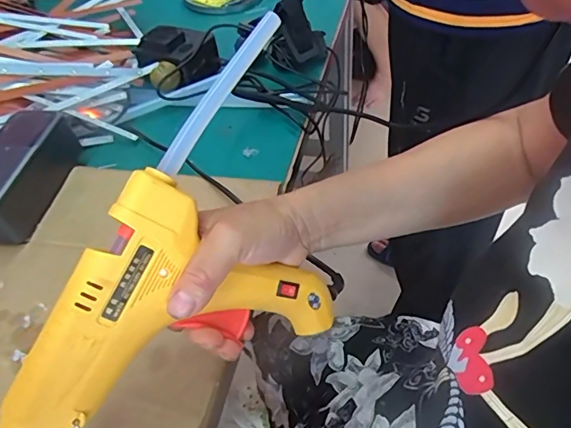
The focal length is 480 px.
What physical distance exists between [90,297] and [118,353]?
1.39 inches

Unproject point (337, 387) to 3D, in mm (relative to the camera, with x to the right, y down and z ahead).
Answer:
(60, 197, 536)

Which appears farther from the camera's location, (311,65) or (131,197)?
(311,65)

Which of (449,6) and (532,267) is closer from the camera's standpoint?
(532,267)

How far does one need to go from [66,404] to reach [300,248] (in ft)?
0.527

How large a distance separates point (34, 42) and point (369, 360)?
0.554 meters

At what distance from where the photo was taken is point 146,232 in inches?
10.86

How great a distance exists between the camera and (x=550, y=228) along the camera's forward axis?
198 millimetres

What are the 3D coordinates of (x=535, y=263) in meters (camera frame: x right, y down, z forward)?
(0.108, 0.022, 0.199)

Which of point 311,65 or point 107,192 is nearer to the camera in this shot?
point 107,192

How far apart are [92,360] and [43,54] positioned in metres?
0.462

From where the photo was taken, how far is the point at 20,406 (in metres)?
0.258

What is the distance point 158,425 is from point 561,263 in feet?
0.848

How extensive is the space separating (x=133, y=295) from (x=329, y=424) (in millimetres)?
303

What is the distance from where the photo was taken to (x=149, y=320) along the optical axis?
0.914 ft

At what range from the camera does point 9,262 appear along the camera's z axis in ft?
1.415

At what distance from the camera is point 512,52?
0.535 m

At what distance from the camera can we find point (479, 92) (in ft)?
1.887

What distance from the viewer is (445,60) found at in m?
0.573

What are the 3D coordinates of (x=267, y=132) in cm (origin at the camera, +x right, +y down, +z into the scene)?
(-1.9, -9.2, 54.3)

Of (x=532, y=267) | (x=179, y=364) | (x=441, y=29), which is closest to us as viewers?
(x=532, y=267)

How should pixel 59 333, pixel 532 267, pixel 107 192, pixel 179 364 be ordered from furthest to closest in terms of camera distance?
pixel 107 192
pixel 179 364
pixel 59 333
pixel 532 267

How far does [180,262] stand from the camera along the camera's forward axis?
28.5 centimetres
